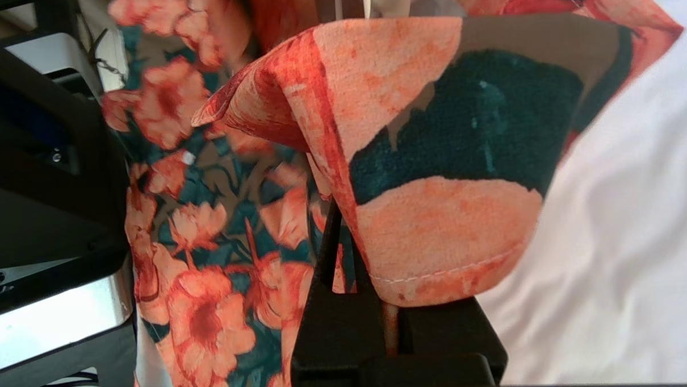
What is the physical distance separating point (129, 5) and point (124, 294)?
1.070ft

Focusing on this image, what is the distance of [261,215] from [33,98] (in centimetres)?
24.9

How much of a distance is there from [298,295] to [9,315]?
0.995ft

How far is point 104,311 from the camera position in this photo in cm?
36.9

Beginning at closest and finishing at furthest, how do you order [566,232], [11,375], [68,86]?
[566,232] → [11,375] → [68,86]

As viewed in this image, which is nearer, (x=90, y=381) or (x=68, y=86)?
(x=90, y=381)

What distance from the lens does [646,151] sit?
26.8 cm

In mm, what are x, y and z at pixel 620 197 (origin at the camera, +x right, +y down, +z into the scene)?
(204, 3, 266)

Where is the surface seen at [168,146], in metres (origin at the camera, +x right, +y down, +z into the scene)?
(-0.185, -0.050, 0.388)

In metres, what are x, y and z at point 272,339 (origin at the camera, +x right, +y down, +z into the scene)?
(-0.062, 0.129, 0.322)

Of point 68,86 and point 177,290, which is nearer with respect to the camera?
point 177,290

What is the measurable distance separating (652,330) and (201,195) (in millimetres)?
378

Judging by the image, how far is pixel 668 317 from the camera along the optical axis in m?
0.244

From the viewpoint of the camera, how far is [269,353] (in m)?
0.322

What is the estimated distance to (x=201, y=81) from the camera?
39.3cm

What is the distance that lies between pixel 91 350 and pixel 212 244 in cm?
17.2

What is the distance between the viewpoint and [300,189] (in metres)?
0.328

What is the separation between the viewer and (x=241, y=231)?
13.61 inches

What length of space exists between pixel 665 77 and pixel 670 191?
0.294 feet

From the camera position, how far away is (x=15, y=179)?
11.37 inches

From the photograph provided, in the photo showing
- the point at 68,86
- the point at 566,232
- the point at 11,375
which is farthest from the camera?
the point at 68,86

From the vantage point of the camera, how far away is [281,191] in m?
0.335

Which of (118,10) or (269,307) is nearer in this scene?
(269,307)
